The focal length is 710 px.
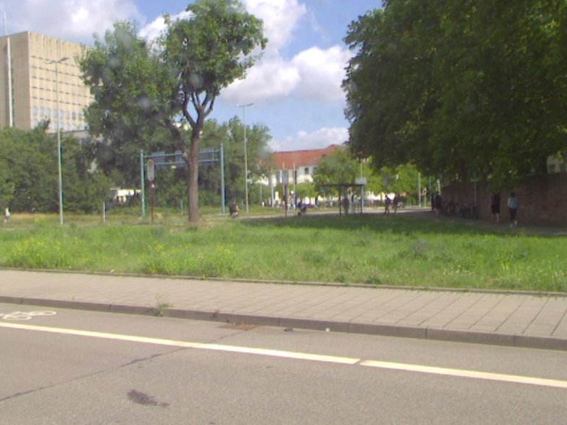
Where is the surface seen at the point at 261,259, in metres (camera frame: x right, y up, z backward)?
(-0.56, -1.05, -16.57)

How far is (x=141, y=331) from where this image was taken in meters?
9.27

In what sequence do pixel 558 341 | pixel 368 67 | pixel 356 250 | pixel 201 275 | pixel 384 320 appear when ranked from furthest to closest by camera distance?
pixel 368 67 → pixel 356 250 → pixel 201 275 → pixel 384 320 → pixel 558 341

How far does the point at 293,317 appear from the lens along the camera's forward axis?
9.76 meters

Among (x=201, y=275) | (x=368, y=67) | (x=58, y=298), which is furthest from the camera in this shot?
(x=368, y=67)

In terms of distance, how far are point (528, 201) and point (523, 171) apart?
8.11 feet

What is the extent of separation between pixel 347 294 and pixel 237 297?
1.78 m

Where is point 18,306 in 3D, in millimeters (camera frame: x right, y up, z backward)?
(-4461, -1522, -11432)

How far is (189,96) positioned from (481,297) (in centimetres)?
2412

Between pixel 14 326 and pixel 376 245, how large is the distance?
14535 mm

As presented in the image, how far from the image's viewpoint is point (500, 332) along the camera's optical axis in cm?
859

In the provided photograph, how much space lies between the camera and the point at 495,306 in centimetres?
1032

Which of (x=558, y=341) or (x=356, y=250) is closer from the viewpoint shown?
(x=558, y=341)

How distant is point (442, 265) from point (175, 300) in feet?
19.5

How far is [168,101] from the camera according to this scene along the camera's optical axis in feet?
108

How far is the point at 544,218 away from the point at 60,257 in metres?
25.7

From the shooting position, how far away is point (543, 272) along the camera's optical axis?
44.4ft

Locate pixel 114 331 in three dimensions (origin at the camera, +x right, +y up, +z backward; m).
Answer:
(-2.24, -1.51, -9.13)

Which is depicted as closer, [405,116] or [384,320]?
[384,320]

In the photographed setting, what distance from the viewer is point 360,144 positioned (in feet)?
165

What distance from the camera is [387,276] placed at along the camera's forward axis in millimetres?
12944

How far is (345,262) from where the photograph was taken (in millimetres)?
16339

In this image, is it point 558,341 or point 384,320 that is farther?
point 384,320
